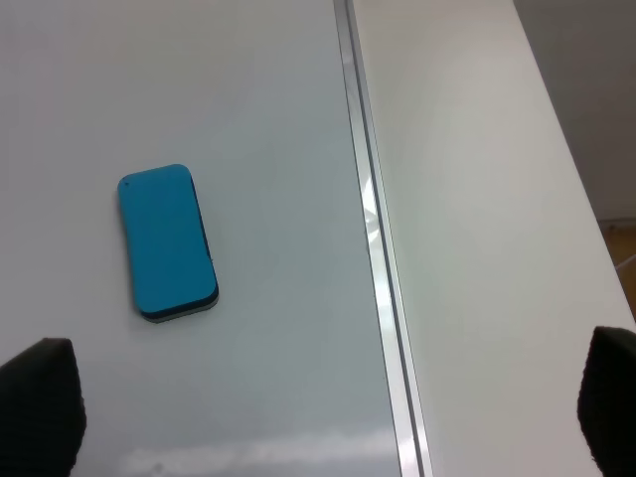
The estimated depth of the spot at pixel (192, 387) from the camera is 377 mm.
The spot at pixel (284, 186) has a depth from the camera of 464 mm.
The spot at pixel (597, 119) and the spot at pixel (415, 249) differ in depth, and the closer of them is the spot at pixel (415, 249).
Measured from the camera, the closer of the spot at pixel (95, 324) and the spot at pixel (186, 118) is the spot at pixel (95, 324).
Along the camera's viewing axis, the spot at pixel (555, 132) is 508 mm out.
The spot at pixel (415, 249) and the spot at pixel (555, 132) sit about 173 mm from each other.
